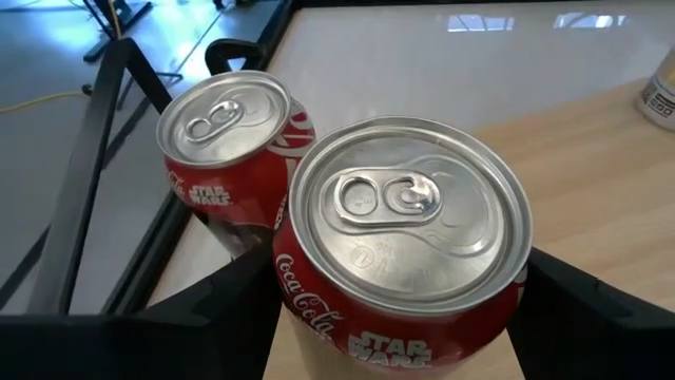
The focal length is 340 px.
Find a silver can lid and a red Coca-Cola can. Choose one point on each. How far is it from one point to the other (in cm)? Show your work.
Silver can lid: at (222, 121), depth ≈ 13.1 cm
Red Coca-Cola can: at (404, 236), depth ≈ 7.7 cm
Gap in the image plane ≈ 7.1 cm
Depth gap = 13.1 − 7.7 = 5.4 cm
Distance = √(gap in the image plane² + depth gap²) = √(7.1² + 5.4²) = 8.9 cm
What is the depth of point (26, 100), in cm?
203.5
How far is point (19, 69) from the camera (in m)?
2.26
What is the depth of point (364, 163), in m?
0.09
